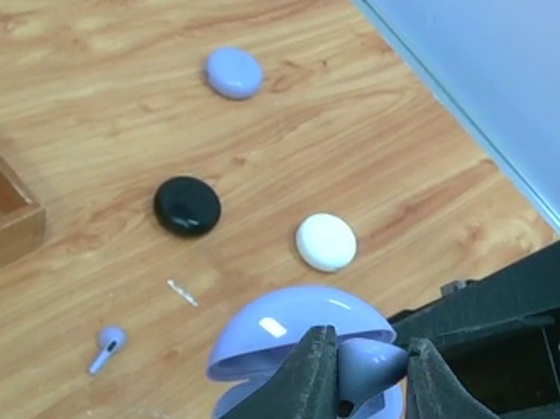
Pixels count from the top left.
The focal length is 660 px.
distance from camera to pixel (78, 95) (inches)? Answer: 21.3 inches
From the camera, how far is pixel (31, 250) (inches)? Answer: 17.8 inches
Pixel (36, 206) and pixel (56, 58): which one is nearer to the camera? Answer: pixel (36, 206)
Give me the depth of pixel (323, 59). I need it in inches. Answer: 26.6 inches
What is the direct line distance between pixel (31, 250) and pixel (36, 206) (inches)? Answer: 1.8 inches
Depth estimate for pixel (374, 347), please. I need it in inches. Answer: 5.4 inches
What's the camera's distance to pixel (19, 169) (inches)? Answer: 19.2 inches
